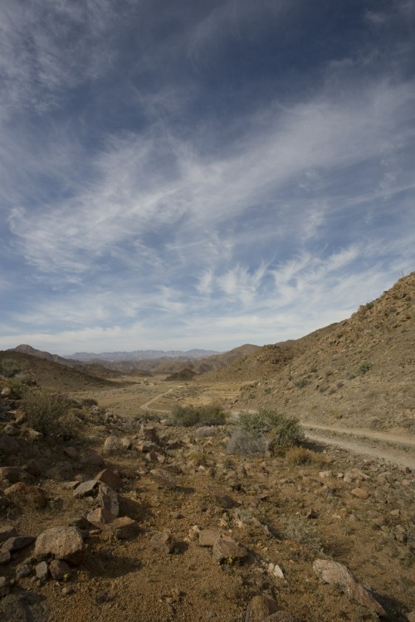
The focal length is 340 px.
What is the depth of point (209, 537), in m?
5.496
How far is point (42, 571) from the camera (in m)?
4.057
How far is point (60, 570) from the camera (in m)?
4.125
